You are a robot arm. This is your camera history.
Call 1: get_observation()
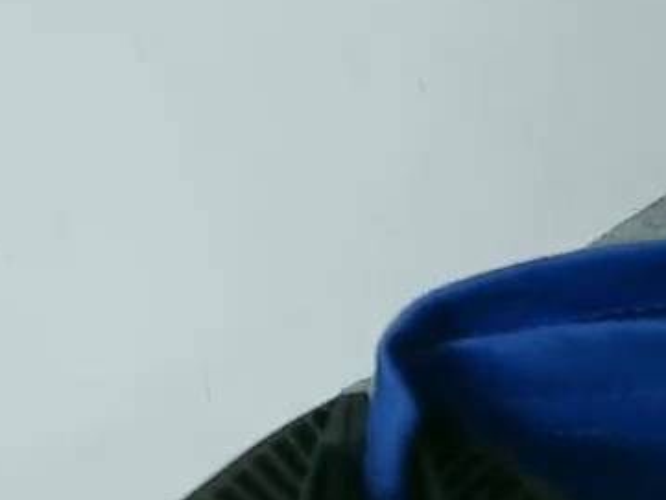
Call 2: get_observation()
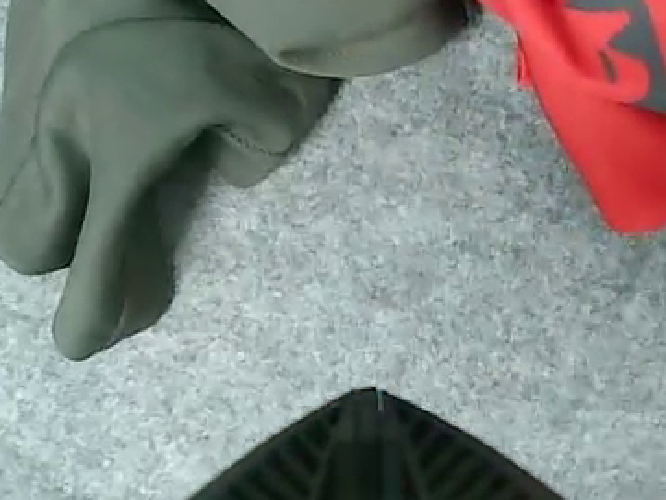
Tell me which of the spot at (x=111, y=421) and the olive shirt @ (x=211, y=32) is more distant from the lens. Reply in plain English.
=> The spot at (x=111, y=421) is deeper.
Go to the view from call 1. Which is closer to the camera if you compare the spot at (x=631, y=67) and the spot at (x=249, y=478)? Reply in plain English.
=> Closer: the spot at (x=249, y=478)
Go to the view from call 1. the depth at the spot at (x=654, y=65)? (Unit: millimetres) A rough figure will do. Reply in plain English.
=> It's about 421 mm away.
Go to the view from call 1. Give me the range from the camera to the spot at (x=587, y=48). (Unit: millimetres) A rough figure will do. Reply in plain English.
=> Looks like 416 mm.
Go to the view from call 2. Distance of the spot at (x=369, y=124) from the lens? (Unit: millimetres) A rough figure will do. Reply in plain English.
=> Estimated at 237 mm.
